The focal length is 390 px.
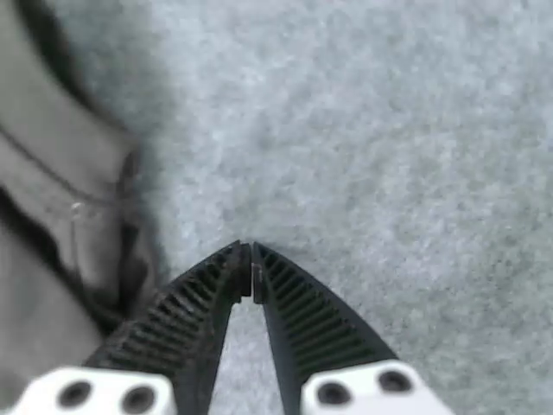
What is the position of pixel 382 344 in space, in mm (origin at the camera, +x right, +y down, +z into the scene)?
(24, 31, 87)

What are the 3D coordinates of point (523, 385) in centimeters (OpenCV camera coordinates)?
(8.9, 6.5, 13.9)

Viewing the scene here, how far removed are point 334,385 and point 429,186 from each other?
0.229 ft

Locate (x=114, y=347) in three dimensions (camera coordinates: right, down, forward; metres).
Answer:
(-0.034, 0.031, 0.085)

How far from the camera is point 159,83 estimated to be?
11.1 centimetres

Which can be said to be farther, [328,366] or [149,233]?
[149,233]

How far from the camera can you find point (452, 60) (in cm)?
11.0

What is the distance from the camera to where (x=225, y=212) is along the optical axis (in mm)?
121

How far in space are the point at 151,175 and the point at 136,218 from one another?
0.014 meters

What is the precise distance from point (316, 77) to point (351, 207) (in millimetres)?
40

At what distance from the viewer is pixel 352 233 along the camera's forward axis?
12.3 cm

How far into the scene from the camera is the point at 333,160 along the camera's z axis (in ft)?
0.384

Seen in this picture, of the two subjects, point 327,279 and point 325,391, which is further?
point 327,279

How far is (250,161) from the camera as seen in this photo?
0.117 meters

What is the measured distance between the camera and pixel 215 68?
11.0 cm

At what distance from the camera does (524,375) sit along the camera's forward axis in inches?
5.42

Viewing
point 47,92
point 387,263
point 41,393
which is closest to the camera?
point 41,393

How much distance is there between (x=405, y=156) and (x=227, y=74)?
0.057 meters

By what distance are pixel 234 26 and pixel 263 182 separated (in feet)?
0.145

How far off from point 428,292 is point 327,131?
0.206 feet

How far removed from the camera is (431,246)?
4.92 inches

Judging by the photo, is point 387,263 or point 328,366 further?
point 387,263

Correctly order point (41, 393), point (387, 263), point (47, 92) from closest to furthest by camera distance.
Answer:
point (41, 393) → point (47, 92) → point (387, 263)
